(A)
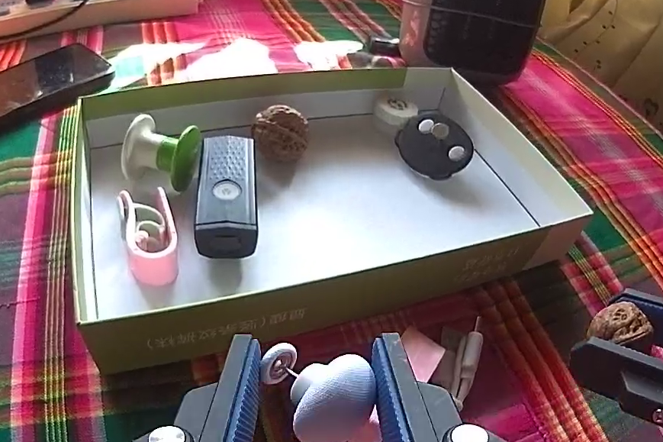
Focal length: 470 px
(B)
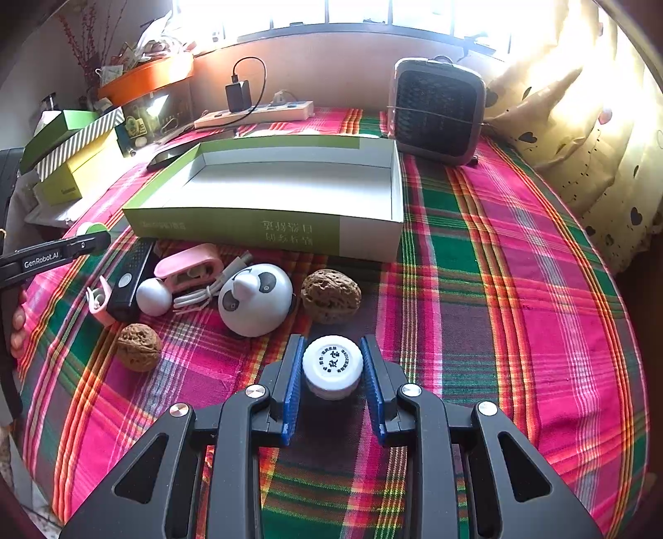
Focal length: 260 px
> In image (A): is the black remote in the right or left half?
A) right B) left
B
